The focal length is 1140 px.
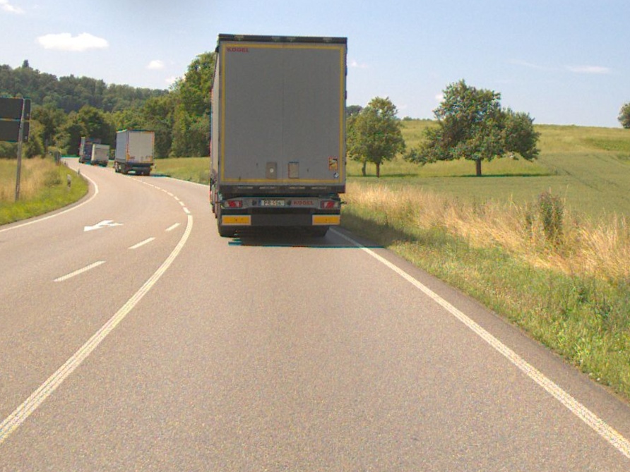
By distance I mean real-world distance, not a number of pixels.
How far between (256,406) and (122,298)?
249 inches

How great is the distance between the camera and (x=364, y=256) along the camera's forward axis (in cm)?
1970

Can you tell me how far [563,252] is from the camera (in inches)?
658

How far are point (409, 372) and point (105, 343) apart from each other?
293 centimetres

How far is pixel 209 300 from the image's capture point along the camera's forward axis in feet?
43.9

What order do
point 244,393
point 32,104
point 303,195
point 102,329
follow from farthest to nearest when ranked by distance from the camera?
point 32,104, point 303,195, point 102,329, point 244,393

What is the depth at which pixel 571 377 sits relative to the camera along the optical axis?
847cm

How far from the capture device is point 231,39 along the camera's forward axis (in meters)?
21.6

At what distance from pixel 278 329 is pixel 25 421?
4.18 m

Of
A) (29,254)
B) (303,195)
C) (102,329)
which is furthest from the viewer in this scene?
(303,195)

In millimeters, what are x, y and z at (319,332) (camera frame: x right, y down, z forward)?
(47, 865, 10781)

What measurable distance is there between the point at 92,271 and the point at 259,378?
8867 mm

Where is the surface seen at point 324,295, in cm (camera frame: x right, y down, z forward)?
(12, 68, 1378)

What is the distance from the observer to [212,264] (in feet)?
58.9

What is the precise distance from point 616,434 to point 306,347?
3.67 m

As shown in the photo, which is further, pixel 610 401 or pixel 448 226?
pixel 448 226

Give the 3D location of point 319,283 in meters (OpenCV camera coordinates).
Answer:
(0.06, 0.60, 15.22)

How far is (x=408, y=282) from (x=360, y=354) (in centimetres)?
591

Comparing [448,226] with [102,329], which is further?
[448,226]

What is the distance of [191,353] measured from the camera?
9.58 m

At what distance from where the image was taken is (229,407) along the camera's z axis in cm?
744

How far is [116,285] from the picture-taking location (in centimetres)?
1505

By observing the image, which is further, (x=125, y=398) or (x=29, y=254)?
(x=29, y=254)
